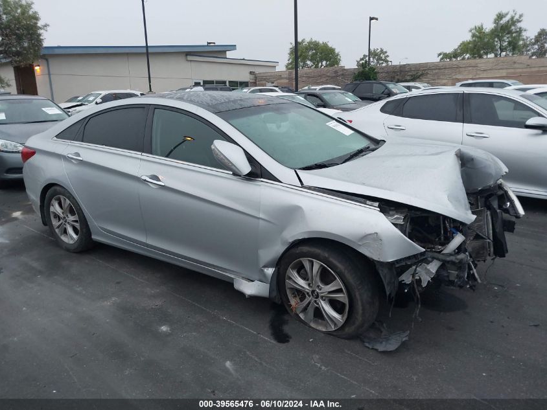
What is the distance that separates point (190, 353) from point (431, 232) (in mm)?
1852

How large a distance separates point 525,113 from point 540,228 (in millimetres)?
1637

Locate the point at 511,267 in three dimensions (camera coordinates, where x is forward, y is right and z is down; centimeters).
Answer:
(419, 222, 58)

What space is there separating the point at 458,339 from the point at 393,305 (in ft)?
1.64

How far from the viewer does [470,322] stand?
10.8 ft

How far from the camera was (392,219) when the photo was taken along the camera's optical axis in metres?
2.78

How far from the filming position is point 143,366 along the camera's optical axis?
9.44 ft

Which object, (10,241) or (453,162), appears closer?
(453,162)

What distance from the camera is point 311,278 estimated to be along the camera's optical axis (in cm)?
306

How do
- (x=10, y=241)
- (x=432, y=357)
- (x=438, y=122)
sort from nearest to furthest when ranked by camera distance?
(x=432, y=357) → (x=10, y=241) → (x=438, y=122)

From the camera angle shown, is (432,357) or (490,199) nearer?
(432,357)

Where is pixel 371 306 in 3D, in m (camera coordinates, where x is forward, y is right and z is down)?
(2.89, 0.63, 0.65)

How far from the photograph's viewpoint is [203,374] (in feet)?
9.14

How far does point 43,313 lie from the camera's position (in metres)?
3.55

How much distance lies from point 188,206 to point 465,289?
2.40m

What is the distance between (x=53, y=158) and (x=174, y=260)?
6.14ft

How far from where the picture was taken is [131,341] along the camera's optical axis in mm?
3154

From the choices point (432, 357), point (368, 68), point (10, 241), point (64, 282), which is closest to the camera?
point (432, 357)

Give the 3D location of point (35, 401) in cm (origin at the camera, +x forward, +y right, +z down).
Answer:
(258, -137, 114)

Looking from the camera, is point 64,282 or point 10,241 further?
point 10,241

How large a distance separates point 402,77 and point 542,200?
3100cm

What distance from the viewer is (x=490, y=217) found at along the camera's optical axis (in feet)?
11.2

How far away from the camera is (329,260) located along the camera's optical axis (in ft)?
9.52
